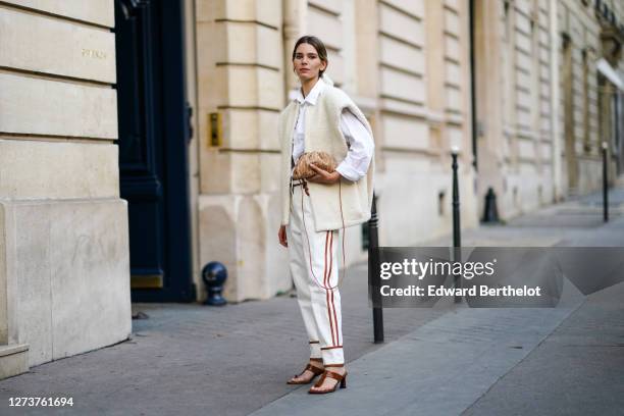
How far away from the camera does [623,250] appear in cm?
995

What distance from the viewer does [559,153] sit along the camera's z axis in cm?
2775

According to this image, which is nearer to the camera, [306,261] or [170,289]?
[306,261]

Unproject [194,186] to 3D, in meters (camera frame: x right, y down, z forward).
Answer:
(-1.12, -0.21, 10.06)

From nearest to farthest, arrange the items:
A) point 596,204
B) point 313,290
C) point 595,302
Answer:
point 313,290
point 595,302
point 596,204

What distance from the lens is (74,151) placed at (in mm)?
7426

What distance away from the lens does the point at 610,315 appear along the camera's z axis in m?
8.55

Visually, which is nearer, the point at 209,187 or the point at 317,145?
the point at 317,145

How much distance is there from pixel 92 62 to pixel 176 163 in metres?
2.36

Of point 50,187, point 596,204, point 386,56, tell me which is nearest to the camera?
point 50,187

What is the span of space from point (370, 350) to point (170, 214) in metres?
3.36

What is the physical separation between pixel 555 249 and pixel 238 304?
4.51m

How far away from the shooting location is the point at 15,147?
6812 millimetres

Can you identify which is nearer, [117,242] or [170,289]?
[117,242]

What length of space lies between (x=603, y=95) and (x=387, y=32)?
86.8 ft

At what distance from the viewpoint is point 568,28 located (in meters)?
30.9

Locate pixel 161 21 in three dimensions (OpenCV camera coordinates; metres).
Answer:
(-1.41, -1.74, 9.88)

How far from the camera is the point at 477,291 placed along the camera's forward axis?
355 inches

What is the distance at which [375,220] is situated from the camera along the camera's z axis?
288 inches

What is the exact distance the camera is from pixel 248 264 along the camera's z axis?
32.8 ft

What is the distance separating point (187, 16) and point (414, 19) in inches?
272

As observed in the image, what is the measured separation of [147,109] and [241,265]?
5.55ft

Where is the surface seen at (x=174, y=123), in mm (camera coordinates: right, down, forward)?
(-1279, -785, 9852)
